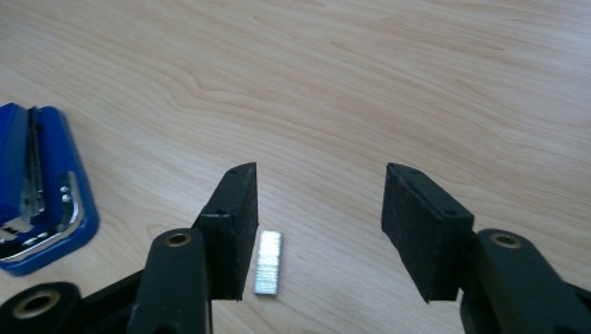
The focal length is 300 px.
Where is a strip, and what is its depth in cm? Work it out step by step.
Pixel: (269, 263)
Edges: (265, 293), (270, 231)
Size in pixels = sqrt((270 - 265)^2 + (293 - 231)^2) = 62 px
True size: about 3.4 cm
Distance = focal length * true size / size in pixels = 300 * 3.4 / 62 = 16.5 cm
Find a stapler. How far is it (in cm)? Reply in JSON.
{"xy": [34, 202], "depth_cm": 18.3}
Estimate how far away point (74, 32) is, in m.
0.322
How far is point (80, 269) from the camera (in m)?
0.184
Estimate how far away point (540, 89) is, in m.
0.235
